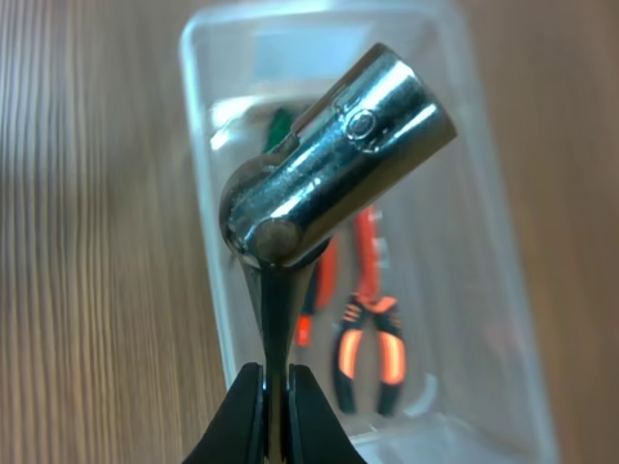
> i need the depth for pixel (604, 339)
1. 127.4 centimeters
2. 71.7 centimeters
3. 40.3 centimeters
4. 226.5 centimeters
3
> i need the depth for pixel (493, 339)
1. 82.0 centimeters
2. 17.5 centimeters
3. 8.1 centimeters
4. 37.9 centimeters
4
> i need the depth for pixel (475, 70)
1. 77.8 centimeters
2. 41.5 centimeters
2
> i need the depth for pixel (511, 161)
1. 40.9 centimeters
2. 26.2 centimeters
1
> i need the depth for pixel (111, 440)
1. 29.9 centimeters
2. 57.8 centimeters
1
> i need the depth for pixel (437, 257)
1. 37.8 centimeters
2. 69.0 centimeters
1
